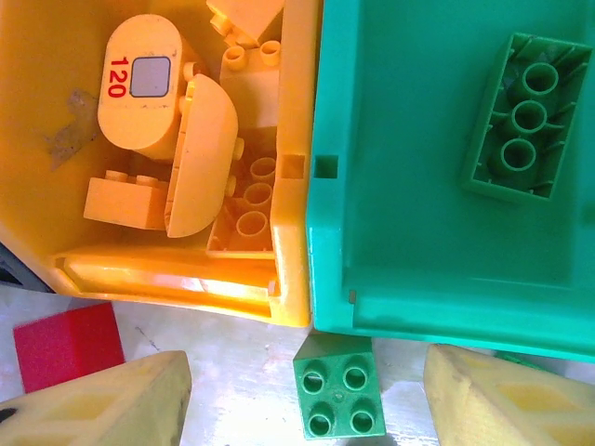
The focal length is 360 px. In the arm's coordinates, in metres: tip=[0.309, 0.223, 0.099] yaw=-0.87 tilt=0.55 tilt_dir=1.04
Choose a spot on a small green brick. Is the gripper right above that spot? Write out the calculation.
Small green brick: at (333, 364)
Where the gripper would land: (330, 329)
Offset right in the picture ≈ 0.000 m
Offset up in the picture ≈ -0.014 m
Picture right, in the arm's axes = (cos(yaw), sin(yaw)) = (cos(-0.87), sin(-0.87)) = (0.645, -0.764)
Picture up, in the arm's axes = (-sin(yaw), cos(yaw)) = (0.764, 0.645)
Move = offset right × picture right + offset up × picture up = 0.000 × (0.645, -0.764) + (-0.014) × (0.764, 0.645) = (-0.011, -0.009) m
Goal = tip + move = (0.309, 0.223) + (-0.011, -0.009) = (0.298, 0.214) m
Length of the move = √((-0.011)² + (-0.009)²) = 0.014 m
Lined up (within 0.02 m)? 0.014 < 0.02, so yes
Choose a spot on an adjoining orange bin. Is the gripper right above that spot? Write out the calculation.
Adjoining orange bin: at (54, 148)
Where the gripper would land: (330, 329)
Offset right in the picture ≈ -0.111 m
Offset up in the picture ≈ 0.075 m
Picture right, in the arm's axes = (cos(yaw), sin(yaw)) = (cos(-0.87), sin(-0.87)) = (0.645, -0.764)
Picture up, in the arm's axes = (-sin(yaw), cos(yaw)) = (0.764, 0.645)
Move = offset right × picture right + offset up × picture up = -0.111 × (0.645, -0.764) + 0.075 × (0.764, 0.645) = (-0.014, 0.133) m
Goal = tip + move = (0.309, 0.223) + (-0.014, 0.133) = (0.295, 0.356) m
Length of the move = √((-0.014)² + 0.133²) = 0.134 m
Lined up (within 0.02 m)? 0.134 ≥ 0.02, so no
